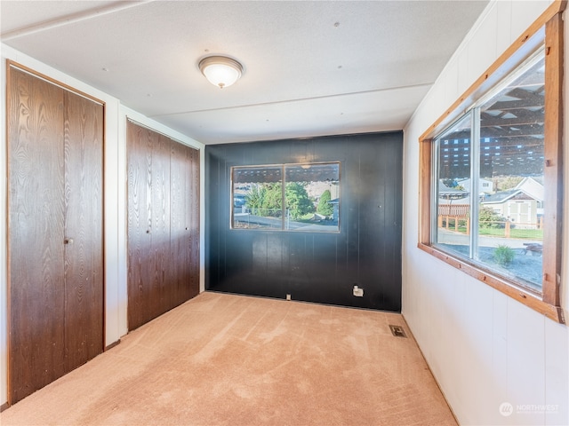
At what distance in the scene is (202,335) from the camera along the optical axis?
2.57 metres

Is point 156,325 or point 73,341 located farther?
point 156,325

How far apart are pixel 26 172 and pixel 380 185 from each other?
3.68 m

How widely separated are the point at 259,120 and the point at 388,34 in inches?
69.0

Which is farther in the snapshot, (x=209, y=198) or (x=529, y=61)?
(x=209, y=198)

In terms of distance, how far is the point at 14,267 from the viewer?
64.7 inches

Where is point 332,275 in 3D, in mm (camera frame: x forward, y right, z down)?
(3469, 735, 951)

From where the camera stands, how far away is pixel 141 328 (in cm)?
273

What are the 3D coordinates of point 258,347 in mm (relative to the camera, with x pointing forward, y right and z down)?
(2354, -270, 1386)

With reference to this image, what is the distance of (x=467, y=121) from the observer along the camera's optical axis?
1.65 meters

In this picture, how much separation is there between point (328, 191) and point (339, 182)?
21cm

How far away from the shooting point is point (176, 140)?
338cm

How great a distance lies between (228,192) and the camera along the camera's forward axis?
3.96 metres

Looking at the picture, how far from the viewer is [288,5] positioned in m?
1.25

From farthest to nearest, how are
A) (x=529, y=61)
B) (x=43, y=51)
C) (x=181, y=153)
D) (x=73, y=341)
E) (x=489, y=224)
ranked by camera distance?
1. (x=181, y=153)
2. (x=73, y=341)
3. (x=43, y=51)
4. (x=489, y=224)
5. (x=529, y=61)

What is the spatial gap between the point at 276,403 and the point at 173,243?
8.08 ft

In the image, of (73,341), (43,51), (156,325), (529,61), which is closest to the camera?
(529,61)

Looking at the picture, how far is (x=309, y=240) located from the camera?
357cm

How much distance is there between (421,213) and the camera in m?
2.40

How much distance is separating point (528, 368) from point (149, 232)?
11.1 ft

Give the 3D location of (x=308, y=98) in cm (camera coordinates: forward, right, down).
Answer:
(235, 24, -117)

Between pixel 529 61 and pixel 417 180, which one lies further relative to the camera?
pixel 417 180

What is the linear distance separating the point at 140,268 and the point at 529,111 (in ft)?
11.7
